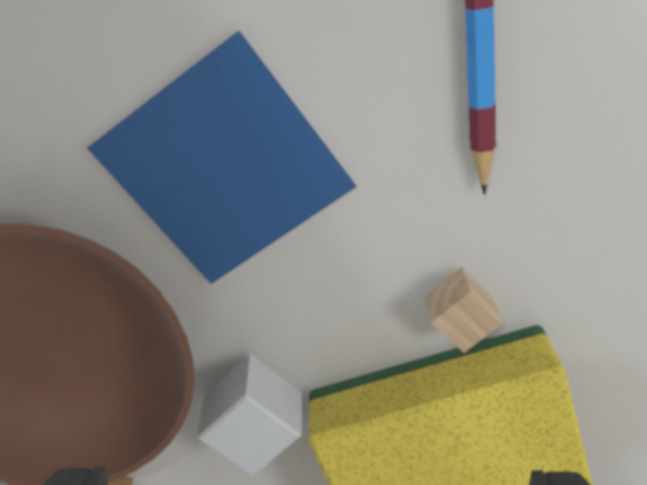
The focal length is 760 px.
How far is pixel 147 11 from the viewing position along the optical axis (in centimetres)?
25.5

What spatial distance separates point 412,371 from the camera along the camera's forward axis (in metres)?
0.312

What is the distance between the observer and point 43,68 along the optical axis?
263 mm

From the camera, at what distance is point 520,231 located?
11.59 inches

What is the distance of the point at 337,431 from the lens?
296 mm

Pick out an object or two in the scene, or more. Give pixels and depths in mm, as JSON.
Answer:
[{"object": "cube", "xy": [251, 415], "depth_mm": 294}, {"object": "sponge", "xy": [446, 436], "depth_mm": 297}, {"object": "pencil", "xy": [480, 54], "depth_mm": 255}, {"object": "bowl", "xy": [29, 354], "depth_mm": 310}, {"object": "block", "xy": [463, 310], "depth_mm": 287}, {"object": "tile", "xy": [223, 161], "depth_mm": 277}]

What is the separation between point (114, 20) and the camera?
0.256 meters

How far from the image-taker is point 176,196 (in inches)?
11.13
